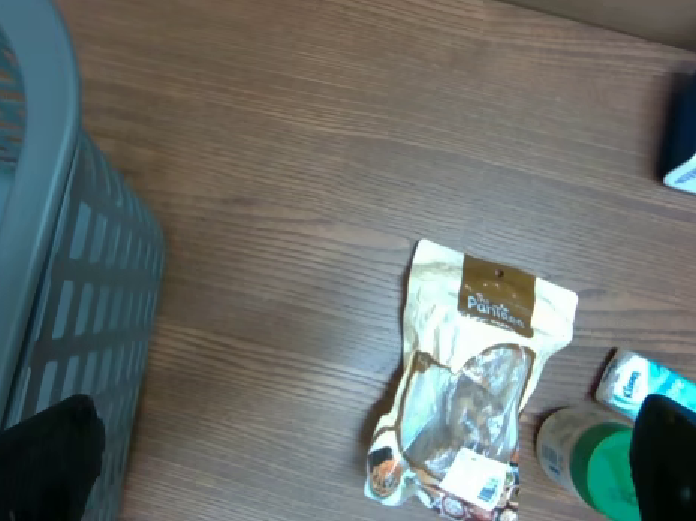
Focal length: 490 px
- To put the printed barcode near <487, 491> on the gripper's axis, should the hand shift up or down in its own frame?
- Down.
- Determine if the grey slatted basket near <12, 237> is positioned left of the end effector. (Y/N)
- Y.
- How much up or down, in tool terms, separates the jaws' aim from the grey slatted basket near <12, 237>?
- 0.8 cm up.
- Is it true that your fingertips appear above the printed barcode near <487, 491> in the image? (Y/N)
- Y.
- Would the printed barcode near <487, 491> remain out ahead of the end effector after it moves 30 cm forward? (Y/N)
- N.
